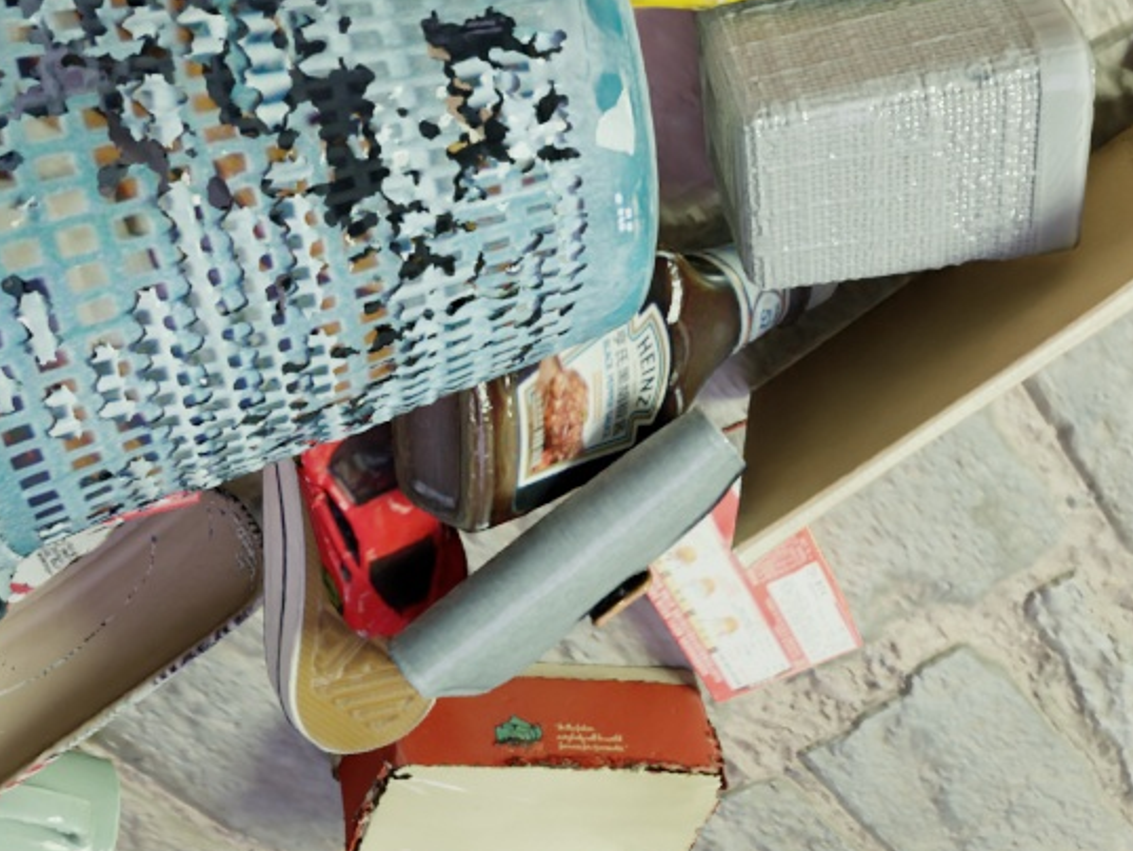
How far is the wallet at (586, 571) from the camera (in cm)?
66.5
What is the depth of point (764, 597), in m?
0.84
